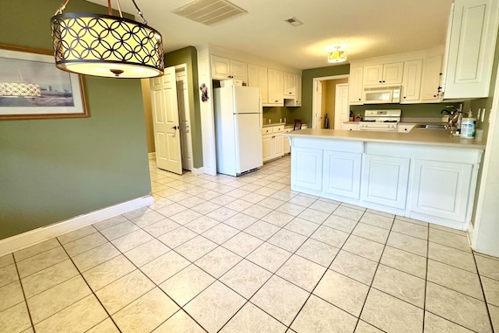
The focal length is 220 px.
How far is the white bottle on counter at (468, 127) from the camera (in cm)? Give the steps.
Edges: (467, 117), (467, 138)
True span ≈ 23.1 cm
Span in pixels = 138 - 117 = 21 px
Depth = focal length * true span / span in pixels = 220 * 23.1 / 21 = 242.0 cm
